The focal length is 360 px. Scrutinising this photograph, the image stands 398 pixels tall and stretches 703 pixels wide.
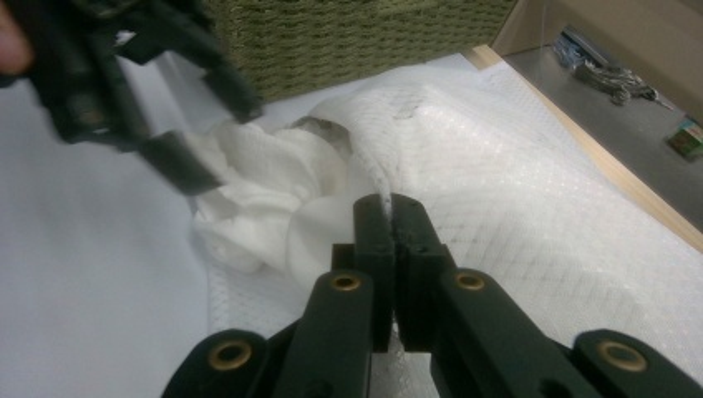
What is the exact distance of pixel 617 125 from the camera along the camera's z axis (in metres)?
1.646

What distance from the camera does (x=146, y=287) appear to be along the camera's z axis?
23.4cm

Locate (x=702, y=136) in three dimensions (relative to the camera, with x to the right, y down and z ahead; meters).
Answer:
(1.453, -0.256, 1.484)

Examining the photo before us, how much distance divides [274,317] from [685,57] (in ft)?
5.178

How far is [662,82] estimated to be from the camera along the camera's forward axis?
1238mm

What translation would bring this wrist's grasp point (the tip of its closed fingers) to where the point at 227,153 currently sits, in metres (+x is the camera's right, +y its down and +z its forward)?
(-0.087, -0.035, 0.116)

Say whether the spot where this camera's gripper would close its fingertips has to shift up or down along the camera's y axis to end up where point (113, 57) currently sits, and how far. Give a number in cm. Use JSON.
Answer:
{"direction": "up", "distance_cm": 6.9}

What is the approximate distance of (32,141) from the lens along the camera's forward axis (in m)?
0.274

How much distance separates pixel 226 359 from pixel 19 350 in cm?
22.9

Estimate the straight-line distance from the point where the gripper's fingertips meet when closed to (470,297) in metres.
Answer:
0.049

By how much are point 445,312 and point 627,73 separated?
7.066 feet

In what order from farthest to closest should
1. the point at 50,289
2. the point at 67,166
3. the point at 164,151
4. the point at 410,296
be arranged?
the point at 67,166 > the point at 50,289 > the point at 164,151 > the point at 410,296

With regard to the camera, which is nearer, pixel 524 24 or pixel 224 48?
pixel 224 48

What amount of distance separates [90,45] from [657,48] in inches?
65.07

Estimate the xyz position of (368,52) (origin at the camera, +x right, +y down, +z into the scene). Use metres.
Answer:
(0.018, -0.149, 0.365)

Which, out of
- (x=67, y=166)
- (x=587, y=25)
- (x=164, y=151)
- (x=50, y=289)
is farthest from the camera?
(x=587, y=25)

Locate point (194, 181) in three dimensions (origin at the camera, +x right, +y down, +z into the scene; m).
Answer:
(-0.081, -0.009, 0.188)

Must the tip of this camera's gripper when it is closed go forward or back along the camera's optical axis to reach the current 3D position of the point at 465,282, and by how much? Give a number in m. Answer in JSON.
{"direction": "back", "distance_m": 0.039}

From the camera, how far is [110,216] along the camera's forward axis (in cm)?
25.4

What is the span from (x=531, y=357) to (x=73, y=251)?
0.279 meters

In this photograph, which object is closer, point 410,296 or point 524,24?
point 410,296

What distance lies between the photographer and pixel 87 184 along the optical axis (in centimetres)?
26.3

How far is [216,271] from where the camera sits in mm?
247

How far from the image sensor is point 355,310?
0.063 meters

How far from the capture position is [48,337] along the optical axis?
0.686 feet

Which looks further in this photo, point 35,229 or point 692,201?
point 692,201
